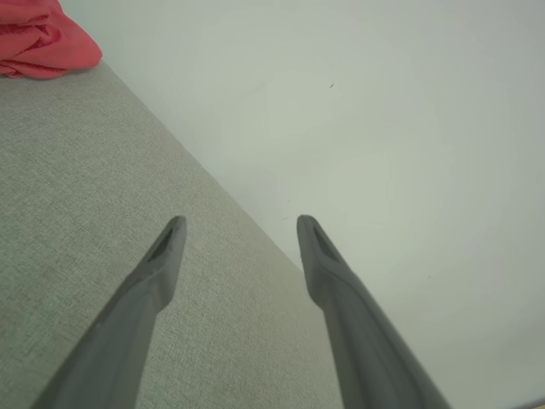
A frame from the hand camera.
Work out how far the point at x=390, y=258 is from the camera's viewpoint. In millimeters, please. about 749 millimeters
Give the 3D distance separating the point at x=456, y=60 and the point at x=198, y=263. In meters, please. about 0.608 meters
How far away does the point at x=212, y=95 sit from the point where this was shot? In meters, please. about 0.544 meters
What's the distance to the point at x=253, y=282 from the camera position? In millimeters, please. about 343 millimeters
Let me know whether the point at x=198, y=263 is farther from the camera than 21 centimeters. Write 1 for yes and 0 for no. 1
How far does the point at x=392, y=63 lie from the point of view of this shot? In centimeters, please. about 54.9 centimeters
